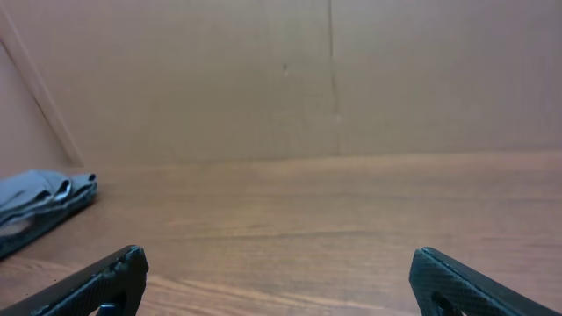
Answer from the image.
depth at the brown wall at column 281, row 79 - 61 cm
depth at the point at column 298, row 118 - 64 cm
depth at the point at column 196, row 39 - 63 cm
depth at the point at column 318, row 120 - 63 cm
